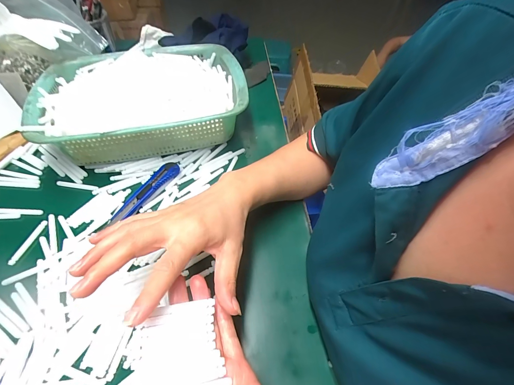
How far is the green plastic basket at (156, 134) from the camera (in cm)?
43.5
